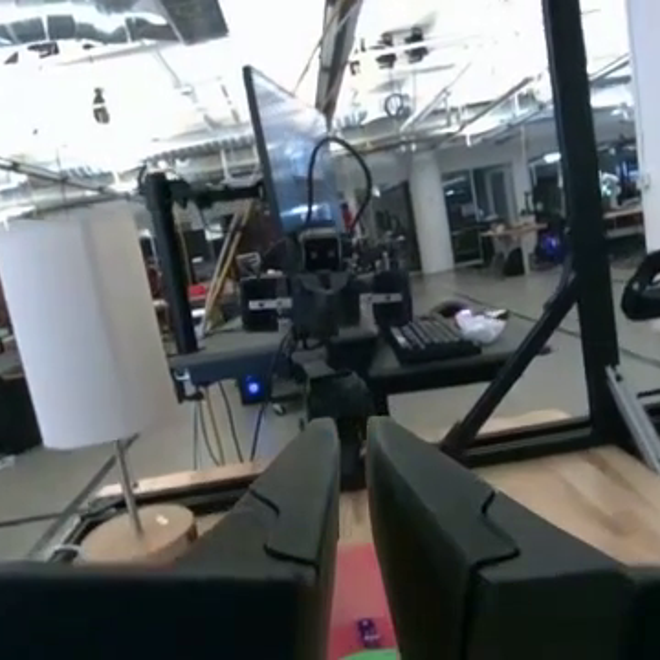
Let's figure out how wide the white cylinder at [70, 268] is. Use millimeters. Tell me briefly. Answer: Roughly 149 millimeters.
From end to end, how long is the white cylinder at [70, 268], in millimeters? Tell me briefly. Answer: around 241 millimeters
